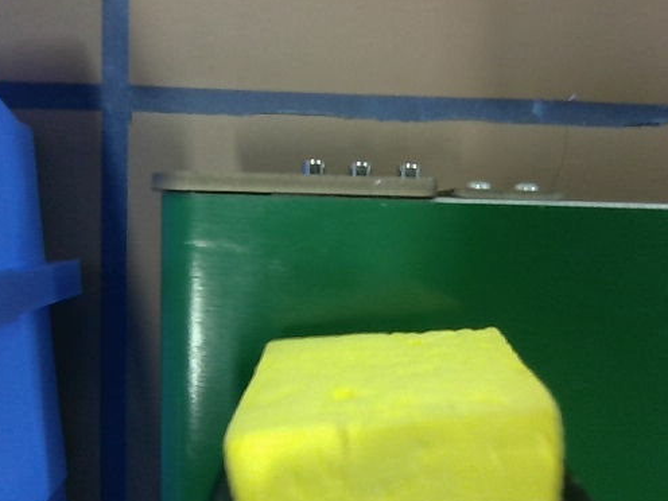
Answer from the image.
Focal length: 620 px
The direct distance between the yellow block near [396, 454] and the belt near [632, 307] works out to 10.2 centimeters.
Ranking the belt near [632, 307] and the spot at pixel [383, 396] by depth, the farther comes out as the belt near [632, 307].
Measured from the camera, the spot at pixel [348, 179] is 18.0 centimeters away.
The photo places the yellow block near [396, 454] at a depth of 12.2 centimeters.
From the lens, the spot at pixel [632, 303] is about 18.5 centimeters away.
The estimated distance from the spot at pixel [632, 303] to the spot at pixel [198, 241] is 12.9 centimeters.
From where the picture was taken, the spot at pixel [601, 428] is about 18.7 centimeters away.
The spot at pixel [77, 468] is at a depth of 24.9 centimeters.
